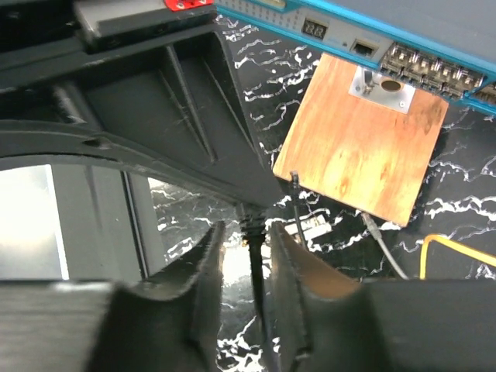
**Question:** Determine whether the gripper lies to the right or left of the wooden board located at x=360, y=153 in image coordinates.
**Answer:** Left

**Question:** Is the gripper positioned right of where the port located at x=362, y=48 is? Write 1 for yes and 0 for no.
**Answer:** 0

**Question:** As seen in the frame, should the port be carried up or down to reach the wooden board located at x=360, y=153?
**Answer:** Down

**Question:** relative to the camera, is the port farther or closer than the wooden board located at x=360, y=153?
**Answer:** Closer

